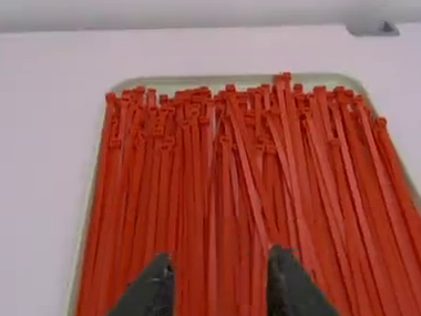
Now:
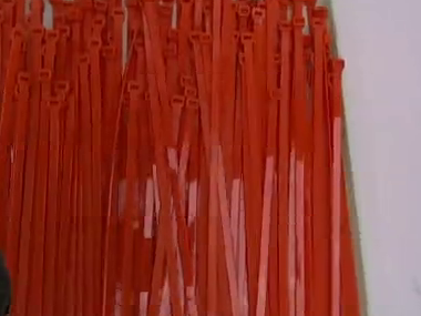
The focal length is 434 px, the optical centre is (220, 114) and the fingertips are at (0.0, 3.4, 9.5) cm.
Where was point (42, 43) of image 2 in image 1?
[156, 117]
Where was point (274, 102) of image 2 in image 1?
[335, 146]
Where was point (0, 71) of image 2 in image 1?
[125, 132]
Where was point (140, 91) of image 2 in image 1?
[229, 142]
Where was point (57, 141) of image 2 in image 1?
[166, 169]
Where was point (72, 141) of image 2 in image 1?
[178, 171]
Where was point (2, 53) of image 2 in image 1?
[127, 123]
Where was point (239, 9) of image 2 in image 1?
[297, 96]
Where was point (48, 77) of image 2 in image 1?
[160, 134]
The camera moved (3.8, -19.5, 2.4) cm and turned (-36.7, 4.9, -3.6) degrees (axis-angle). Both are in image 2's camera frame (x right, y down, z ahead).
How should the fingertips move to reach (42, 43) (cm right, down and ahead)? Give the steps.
Match in image 1: (156, 117)
Lens distortion: small
With the camera's turn undone = (156, 117) rotated by (36.7, -4.9, 3.6) degrees = (106, -216)
Shift in y = -216 - 43 = -259 px
Pixels from centre = -216 - 114 = -330 px
Depth = (focal length * move down - pixels from centre * move ahead) / shift = (434 * (-19.5) - (-330) * 2.4) / (-259) = (-8463 - (-792)) / (-259) = -7671 / (-259) = 29.6 cm
Right of the camera = (x - centre x) * depth / focal length = (42 - 220) * 29.6 / 434 = -12.1 cm
Down from the camera = (y - centre y) * depth / focal length = (43 - 114) * 29.6 / 434 = -4.8 cm
Offset = (right, down, depth) - fingertips = (-12.1, -4.8, 29.6) - (0.0, 3.4, 9.5) = (-12.1, -8.2, 20.1) cm
Would the fingertips close on that exact spot? no
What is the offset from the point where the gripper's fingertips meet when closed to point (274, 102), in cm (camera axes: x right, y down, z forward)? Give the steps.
Match in image 1: (335, 146)
Lens distortion: small
With the camera's turn undone = (335, 146) rotated by (36.7, -4.9, 3.6) degrees = (318, -152)
Shift in y = -152 - 102 = -254 px
Pixels from centre = -152 - 114 = -266 px
Depth = (focal length * move down - pixels from centre * move ahead) / shift = (434 * (-19.5) - (-266) * 2.4) / (-254) = (-8463 - (-638.4)) / (-254) = -7824.6 / (-254) = 30.8 cm
Right of the camera = (x - centre x) * depth / focal length = (274 - 220) * 30.8 / 434 = 3.8 cm
Down from the camera = (y - centre y) * depth / focal length = (102 - 114) * 30.8 / 434 = -0.9 cm
Offset = (right, down, depth) - fingertips = (3.8, -0.9, 30.8) - (0.0, 3.4, 9.5) = (3.8, -4.3, 21.3) cm
Would the fingertips close on that exact spot? no
